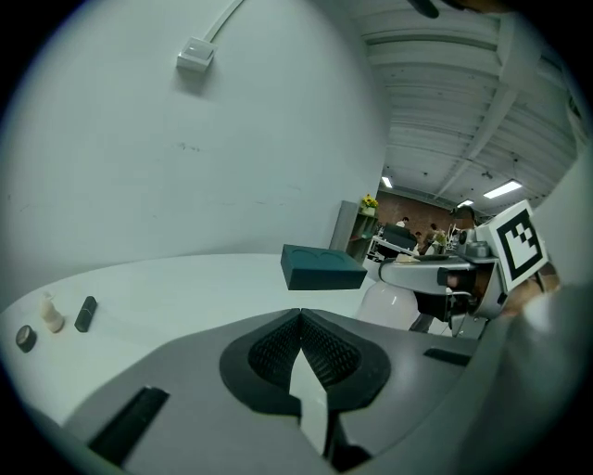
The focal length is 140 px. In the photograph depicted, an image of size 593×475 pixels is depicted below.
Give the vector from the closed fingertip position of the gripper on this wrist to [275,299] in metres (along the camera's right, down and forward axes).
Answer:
(-0.060, 0.088, 0.204)

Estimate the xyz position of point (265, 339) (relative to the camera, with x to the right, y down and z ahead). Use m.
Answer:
(-0.018, 0.054, 0.066)

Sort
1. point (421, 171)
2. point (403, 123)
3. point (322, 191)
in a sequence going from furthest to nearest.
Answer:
point (421, 171)
point (403, 123)
point (322, 191)

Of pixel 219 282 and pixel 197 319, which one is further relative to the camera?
pixel 219 282

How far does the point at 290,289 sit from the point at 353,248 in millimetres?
1298

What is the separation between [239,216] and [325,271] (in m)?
0.34

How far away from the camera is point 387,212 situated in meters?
4.56

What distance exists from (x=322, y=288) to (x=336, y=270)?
66 mm

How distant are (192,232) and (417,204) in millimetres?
5724

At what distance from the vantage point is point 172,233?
0.32m

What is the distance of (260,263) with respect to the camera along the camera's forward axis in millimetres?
452

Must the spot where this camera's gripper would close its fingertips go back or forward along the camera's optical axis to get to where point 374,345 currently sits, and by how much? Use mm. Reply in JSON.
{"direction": "back", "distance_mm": 57}

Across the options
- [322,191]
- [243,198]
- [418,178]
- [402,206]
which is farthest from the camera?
[402,206]

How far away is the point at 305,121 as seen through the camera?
1.655ft

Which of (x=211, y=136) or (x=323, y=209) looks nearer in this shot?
(x=211, y=136)

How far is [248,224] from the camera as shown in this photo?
0.51 m

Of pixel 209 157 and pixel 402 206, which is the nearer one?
pixel 209 157

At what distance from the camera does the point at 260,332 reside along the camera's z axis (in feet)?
0.23

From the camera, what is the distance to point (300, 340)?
0.10 meters

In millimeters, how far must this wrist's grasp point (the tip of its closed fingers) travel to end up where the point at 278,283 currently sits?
279

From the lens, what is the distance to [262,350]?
0.204 ft

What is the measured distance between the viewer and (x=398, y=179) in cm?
368.9

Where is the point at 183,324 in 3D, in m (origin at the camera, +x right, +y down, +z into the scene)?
(-0.204, 0.153, 0.187)

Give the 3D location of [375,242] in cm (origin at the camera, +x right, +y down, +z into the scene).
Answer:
(202.6, 9.5, 339.7)

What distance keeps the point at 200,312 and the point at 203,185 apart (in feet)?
1.10

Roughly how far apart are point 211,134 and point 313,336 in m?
0.49

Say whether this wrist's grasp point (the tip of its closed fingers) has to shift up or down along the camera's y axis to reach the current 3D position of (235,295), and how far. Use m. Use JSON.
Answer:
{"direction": "down", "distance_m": 0.076}
